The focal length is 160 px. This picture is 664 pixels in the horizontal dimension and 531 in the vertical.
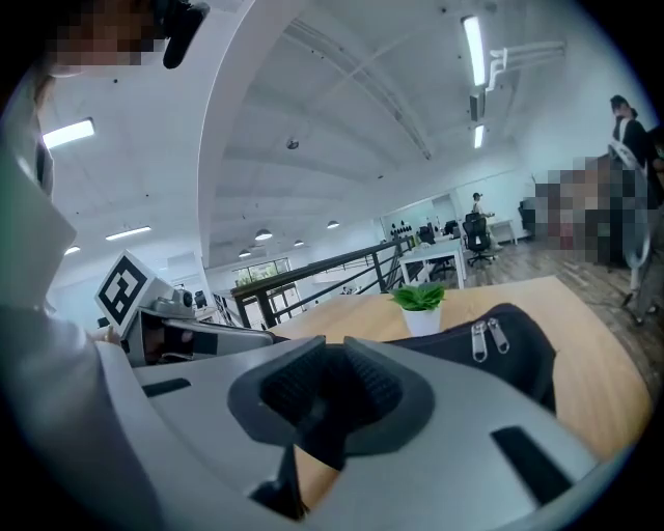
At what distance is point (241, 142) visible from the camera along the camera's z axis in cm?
241.9

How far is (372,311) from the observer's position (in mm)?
668

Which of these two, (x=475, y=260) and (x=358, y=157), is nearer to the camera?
(x=475, y=260)

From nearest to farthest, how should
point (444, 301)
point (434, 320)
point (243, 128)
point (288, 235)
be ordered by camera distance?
point (434, 320) → point (444, 301) → point (243, 128) → point (288, 235)

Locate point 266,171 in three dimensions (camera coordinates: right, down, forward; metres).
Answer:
(-1.795, -2.378, 3.618)

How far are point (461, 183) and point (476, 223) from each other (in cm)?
250.9

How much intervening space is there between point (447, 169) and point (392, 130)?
8.255 ft

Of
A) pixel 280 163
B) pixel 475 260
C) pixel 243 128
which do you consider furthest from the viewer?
pixel 280 163

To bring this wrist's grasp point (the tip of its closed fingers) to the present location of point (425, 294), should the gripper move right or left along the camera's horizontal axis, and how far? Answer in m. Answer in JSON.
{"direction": "right", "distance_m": 0.240}

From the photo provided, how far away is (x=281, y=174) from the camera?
3972mm

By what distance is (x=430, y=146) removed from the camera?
3.679m

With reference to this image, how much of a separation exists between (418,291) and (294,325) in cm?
62.9

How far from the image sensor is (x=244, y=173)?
11.028 feet

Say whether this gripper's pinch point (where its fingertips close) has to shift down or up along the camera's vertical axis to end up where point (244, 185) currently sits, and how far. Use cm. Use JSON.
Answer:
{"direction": "up", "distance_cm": 218.7}

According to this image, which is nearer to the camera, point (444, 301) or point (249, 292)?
point (444, 301)

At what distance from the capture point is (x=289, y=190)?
4884 mm

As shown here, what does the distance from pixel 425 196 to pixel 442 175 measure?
91.8cm

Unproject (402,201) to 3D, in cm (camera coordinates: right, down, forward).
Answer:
(249.5, -220.1, 529.1)

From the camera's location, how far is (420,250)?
7.090 feet

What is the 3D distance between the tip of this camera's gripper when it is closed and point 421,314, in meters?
0.331

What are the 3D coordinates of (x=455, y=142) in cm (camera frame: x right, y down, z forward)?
(368.8, -360.6, 331.8)

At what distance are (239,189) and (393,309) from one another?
4936 millimetres

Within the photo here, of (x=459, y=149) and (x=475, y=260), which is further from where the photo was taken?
(x=459, y=149)

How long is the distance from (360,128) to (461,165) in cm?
355.0

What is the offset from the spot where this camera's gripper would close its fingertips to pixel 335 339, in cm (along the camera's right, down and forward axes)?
(1.2, 22.2, 41.0)

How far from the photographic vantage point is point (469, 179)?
368.9 cm

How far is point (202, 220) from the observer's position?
2.027 metres
